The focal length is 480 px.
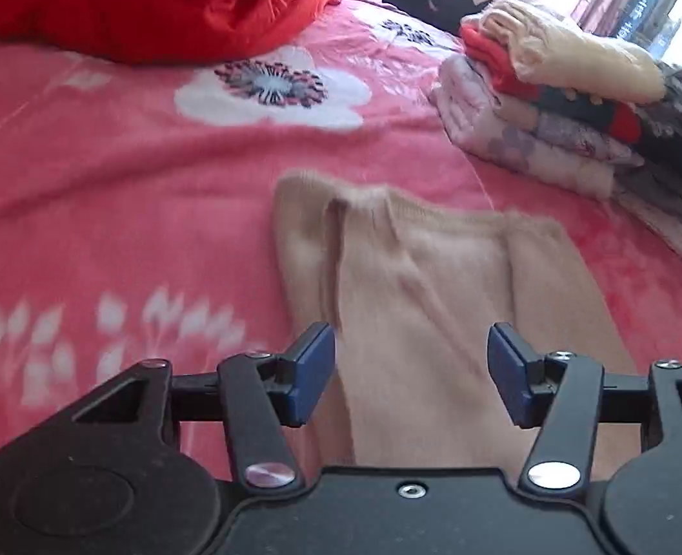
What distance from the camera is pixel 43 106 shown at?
0.28 metres

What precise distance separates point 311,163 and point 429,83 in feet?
0.99

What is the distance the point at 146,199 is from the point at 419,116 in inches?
12.50

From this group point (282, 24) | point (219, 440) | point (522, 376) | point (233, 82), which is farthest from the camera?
point (282, 24)

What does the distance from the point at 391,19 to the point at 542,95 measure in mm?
480

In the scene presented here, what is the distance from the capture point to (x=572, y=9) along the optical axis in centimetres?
177.3

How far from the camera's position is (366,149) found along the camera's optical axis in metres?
0.39

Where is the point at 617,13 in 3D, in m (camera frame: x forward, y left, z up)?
(1.703, -1.255, 1.209)

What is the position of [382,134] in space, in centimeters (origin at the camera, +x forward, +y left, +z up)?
(42.1, -3.7, 12.9)

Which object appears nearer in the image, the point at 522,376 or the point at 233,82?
the point at 522,376

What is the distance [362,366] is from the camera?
0.22 m

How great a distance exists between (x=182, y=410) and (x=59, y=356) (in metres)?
0.13

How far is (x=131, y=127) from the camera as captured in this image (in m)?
0.30

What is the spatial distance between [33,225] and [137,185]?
0.07 metres

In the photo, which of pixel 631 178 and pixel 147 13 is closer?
pixel 147 13

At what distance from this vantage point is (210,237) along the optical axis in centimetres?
26.6

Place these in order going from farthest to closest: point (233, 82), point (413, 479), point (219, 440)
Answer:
1. point (233, 82)
2. point (219, 440)
3. point (413, 479)

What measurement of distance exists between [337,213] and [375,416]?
116 millimetres

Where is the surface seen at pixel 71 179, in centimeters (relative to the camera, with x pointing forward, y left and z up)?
(24.7, 16.1, 5.2)

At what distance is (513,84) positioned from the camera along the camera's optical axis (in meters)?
0.41

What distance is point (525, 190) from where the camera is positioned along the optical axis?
0.44 metres

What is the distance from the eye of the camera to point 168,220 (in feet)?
0.86

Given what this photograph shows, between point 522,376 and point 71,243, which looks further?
point 71,243
